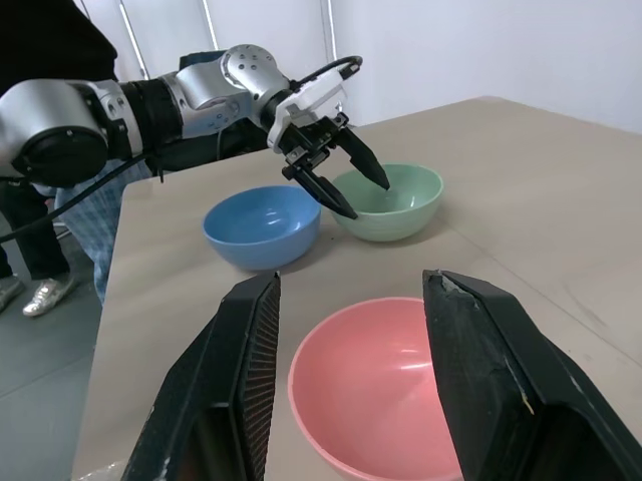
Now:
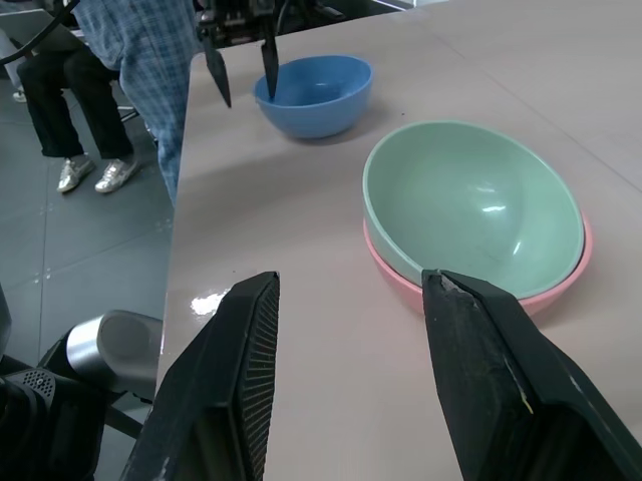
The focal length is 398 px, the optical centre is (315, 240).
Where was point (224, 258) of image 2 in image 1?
hidden
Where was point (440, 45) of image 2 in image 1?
hidden
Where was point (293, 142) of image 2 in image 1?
[241, 274]
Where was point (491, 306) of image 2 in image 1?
on the gripper
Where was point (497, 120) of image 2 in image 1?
[438, 239]
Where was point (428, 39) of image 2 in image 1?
hidden
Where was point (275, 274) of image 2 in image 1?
on the gripper
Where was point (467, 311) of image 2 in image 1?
on the gripper
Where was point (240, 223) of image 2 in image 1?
hidden
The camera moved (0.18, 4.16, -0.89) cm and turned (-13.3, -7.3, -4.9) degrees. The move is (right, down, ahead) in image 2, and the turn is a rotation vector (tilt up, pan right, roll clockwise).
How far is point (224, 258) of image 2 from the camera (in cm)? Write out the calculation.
Match in image 1: hidden, so can't triangulate
Estimated depth ≈ 33.5 cm
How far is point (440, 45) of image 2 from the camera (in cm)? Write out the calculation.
Match in image 1: hidden, so can't triangulate
Estimated depth ≈ 57.8 cm
